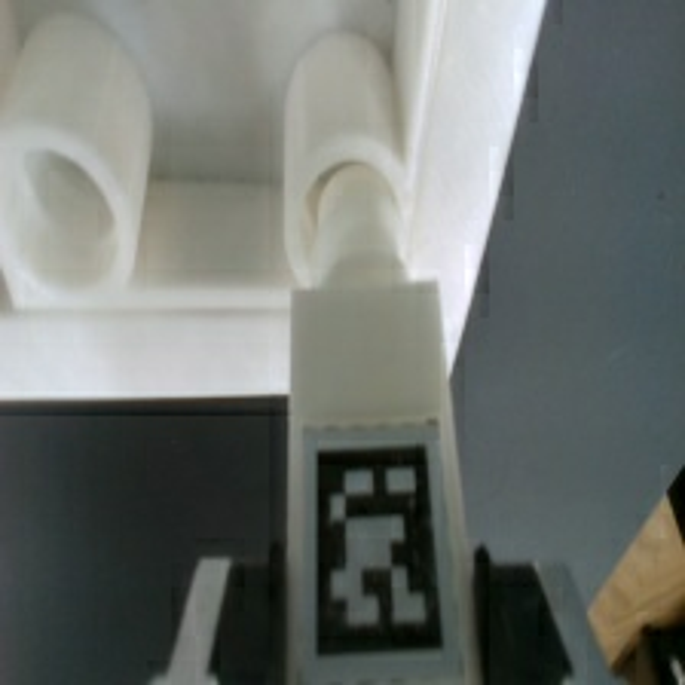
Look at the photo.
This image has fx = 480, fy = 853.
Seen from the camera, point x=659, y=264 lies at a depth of eighteen centimetres.
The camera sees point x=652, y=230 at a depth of eighteen centimetres.
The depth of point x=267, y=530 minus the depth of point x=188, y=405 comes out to five centimetres.
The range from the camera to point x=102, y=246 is thirteen centimetres.
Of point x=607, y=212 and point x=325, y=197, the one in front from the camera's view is point x=325, y=197.
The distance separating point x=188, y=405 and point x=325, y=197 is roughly ten centimetres.
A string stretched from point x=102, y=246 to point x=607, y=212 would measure sixteen centimetres.
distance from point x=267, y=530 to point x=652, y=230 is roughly eighteen centimetres
